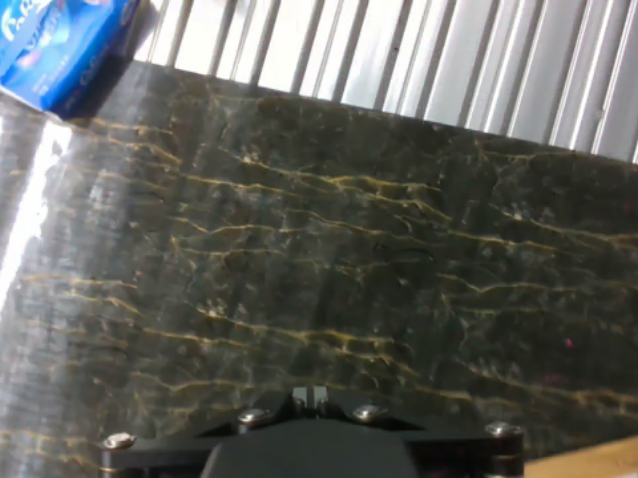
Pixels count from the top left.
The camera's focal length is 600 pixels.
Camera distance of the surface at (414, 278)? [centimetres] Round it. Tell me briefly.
From where the picture was taken, the surface at (414, 278) is about 55 cm away.
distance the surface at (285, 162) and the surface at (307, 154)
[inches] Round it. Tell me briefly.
As the crow flies, the surface at (285, 162) to the surface at (307, 154) is 1 in.
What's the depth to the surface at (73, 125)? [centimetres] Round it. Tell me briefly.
The distance from the camera to the surface at (73, 125) is 56 cm.
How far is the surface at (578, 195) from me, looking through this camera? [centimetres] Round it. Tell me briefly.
Relative to the camera, the surface at (578, 195) sits at a depth of 55 cm.
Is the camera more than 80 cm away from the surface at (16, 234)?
no
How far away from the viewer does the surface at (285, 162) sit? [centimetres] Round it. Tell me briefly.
The surface at (285, 162) has a depth from the camera of 56 cm.
